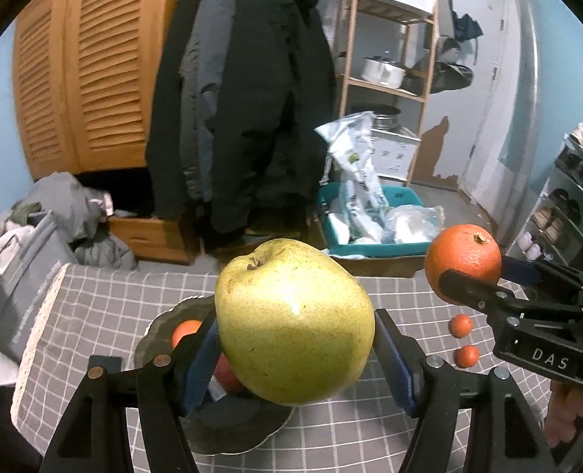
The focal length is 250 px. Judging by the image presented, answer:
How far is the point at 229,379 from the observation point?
10.72 inches

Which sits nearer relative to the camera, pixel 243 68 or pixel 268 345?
pixel 268 345

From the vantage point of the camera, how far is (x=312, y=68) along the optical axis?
50.7cm

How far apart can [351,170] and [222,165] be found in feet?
0.971

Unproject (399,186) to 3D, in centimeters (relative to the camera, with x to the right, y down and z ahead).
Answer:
(37.5, -17.5, 80.1)

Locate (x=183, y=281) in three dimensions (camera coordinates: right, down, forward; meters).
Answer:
(-0.197, 0.082, 0.420)

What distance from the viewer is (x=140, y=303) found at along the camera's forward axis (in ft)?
1.256

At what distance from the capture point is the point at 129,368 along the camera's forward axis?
30.0 cm

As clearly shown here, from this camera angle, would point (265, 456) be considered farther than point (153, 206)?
No

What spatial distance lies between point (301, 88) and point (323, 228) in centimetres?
36.4

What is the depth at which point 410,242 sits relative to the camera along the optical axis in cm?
60.1

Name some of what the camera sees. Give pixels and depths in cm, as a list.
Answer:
- big yellow-green pear (295,320): 7.8 cm
- dark bowl (234,426): 26.2 cm

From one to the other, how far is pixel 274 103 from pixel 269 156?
6.83 inches

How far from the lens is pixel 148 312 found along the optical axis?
37.8 cm

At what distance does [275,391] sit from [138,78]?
0.734m

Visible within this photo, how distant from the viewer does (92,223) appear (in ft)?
2.036

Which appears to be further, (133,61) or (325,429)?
(133,61)

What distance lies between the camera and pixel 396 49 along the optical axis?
768mm
